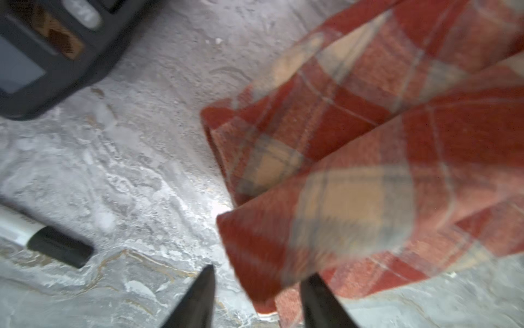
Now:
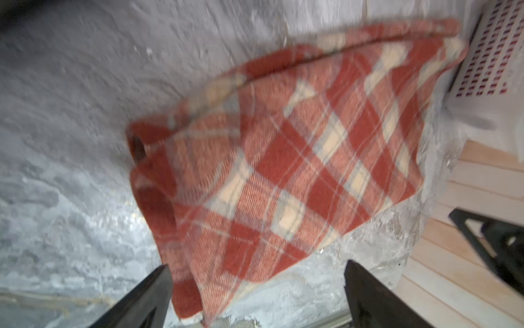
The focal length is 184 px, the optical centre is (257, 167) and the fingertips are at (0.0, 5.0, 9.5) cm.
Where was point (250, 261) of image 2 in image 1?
[334, 270]
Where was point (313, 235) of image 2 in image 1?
[440, 251]
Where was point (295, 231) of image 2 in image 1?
[407, 243]
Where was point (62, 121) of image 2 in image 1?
[160, 119]
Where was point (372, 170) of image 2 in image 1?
out of view
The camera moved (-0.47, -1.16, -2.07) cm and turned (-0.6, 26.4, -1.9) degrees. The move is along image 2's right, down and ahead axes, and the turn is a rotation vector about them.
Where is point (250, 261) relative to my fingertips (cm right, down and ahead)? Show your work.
In image 1: (334, 270)
Lens distortion: small
Corrected for the turn = (334, 270) rotated by (0.6, -26.4, 1.9) degrees = (242, 261)
Parallax in x = 242 - 250 = -8 px, too small to triangulate
Estimated depth: about 16.8 cm
Right of the camera: about -0.6 cm
Down from the camera: about 8.1 cm
From the fingertips = (right, down, depth) - fingertips = (-0.6, 8.1, 16.8) - (0.0, 5.0, 9.5) = (-0.6, 3.1, 7.3) cm
If I closed now, would that point be between the fingertips? no
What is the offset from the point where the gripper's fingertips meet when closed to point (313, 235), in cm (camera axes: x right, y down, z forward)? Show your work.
In image 1: (440, 251)
Lens distortion: small
Corrected for the turn = (440, 251) rotated by (0.6, -26.4, 1.9) degrees = (316, 231)
Parallax in y = 231 - 235 = -4 px, too small to triangulate
Estimated depth: about 21.9 cm
Right of the camera: about 6.7 cm
Down from the camera: about 7.6 cm
From the fingertips = (right, down, depth) - fingertips = (6.7, 7.6, 21.9) - (0.0, 5.0, 9.5) = (6.7, 2.6, 12.4) cm
If I closed now, would that point be between the fingertips? no
